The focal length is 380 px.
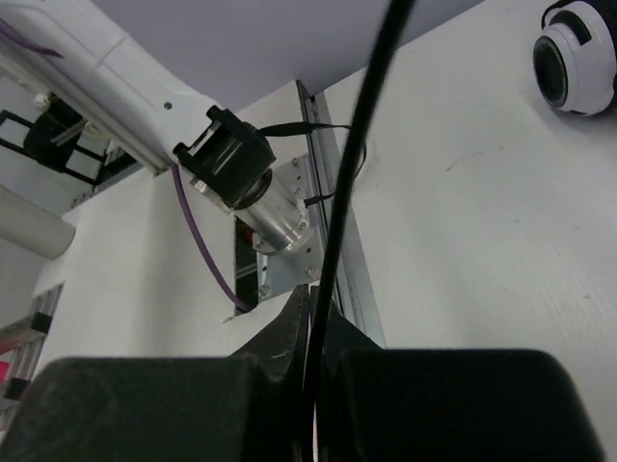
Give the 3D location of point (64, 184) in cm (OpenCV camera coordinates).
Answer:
(-154.4, -30.7, 232.7)

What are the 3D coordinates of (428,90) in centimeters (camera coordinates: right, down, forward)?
(14.8, -18.4, 48.6)

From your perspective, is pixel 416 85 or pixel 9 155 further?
pixel 9 155

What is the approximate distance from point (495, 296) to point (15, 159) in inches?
103.79

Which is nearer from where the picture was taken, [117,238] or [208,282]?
[208,282]

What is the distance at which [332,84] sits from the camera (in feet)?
2.14

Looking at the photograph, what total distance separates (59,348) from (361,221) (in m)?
0.52

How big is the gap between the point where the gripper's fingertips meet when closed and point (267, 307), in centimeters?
28.2

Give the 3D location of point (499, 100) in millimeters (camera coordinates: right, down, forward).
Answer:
(209, -150, 422)

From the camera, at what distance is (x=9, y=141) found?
187.1 centimetres

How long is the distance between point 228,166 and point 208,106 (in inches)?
2.25

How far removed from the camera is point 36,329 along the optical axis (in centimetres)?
62.7

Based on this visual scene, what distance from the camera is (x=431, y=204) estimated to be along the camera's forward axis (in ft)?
1.29

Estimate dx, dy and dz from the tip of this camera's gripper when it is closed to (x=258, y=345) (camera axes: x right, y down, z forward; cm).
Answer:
(-1.1, 0.3, -6.0)

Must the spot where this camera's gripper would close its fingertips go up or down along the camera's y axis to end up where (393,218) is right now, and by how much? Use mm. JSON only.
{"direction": "up", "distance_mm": 39}

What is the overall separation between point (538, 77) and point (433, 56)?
0.18m

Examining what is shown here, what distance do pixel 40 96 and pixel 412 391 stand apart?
153.3 centimetres

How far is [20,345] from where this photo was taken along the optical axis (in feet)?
2.13

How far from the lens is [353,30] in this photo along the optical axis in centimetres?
58.4

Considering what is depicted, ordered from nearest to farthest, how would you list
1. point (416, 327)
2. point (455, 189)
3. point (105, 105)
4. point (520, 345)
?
1. point (520, 345)
2. point (416, 327)
3. point (455, 189)
4. point (105, 105)

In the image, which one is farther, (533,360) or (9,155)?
(9,155)

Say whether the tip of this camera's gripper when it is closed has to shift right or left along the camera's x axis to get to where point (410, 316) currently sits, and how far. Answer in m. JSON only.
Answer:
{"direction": "right", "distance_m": 0.090}

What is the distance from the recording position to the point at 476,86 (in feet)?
1.47

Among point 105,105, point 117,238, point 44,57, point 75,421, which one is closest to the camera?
point 75,421

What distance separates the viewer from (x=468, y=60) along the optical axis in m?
0.48

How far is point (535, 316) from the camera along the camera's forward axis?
0.29 metres

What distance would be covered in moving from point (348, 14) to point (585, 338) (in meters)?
0.52
